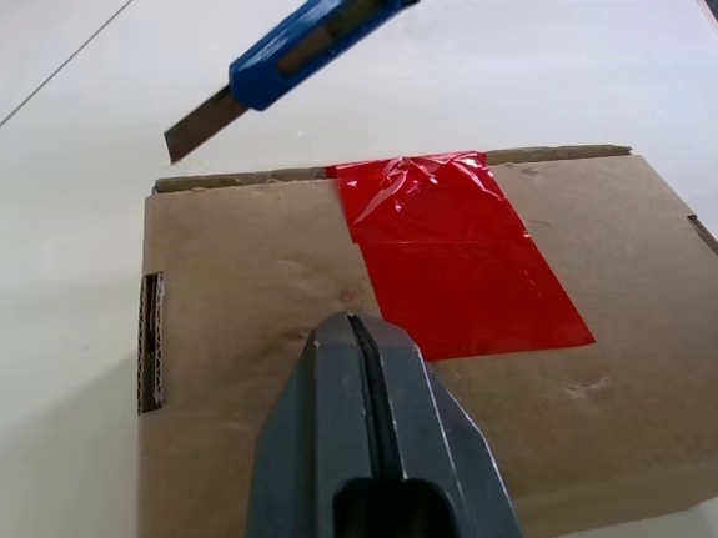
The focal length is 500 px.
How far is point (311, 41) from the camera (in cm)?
10.0
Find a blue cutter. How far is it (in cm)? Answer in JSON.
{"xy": [325, 28], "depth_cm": 9.9}
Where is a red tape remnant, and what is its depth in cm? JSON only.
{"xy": [461, 275], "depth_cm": 11.7}
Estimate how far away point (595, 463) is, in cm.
8.8
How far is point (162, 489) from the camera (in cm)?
8.4
